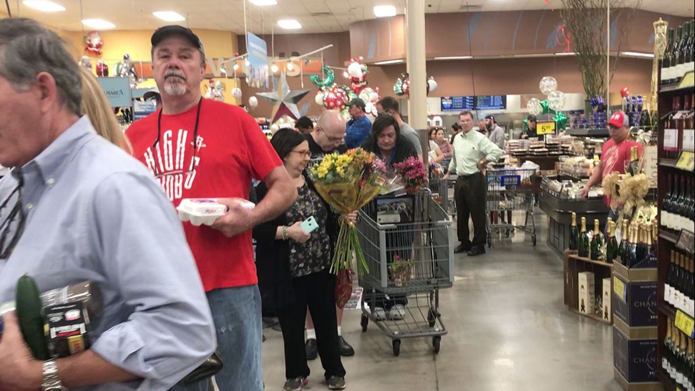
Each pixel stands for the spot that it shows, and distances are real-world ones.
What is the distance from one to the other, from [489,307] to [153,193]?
15.5ft

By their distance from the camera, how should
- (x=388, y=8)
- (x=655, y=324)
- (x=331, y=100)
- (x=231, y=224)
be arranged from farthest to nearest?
(x=388, y=8) > (x=331, y=100) > (x=655, y=324) > (x=231, y=224)

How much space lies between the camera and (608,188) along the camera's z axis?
444cm

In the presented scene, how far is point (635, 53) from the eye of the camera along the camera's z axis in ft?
48.1

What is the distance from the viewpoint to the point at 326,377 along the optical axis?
384 centimetres

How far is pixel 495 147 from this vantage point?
7535 millimetres

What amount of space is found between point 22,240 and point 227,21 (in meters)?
15.2

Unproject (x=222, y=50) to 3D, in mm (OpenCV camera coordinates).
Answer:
(-3522, -4062, 17141)

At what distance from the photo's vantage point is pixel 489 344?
14.9 feet

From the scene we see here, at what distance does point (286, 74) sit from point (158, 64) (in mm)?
10086

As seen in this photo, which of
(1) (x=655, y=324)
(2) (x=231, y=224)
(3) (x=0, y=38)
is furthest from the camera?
(1) (x=655, y=324)

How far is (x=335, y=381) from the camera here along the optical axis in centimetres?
377

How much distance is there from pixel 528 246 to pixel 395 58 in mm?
7918

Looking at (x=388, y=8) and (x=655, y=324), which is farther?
(x=388, y=8)

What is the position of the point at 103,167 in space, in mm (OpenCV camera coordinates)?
(-440, -51, 1101)

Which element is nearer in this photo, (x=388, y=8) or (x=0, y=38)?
(x=0, y=38)

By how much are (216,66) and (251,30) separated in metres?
6.53

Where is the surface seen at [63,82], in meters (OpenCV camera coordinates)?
(-0.52, -0.21, 1.12)

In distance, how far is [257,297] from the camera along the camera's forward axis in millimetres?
2295

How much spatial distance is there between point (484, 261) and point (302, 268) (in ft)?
13.6

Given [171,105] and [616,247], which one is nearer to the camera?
[171,105]

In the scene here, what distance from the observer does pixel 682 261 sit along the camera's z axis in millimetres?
2916

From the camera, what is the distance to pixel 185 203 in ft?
6.70
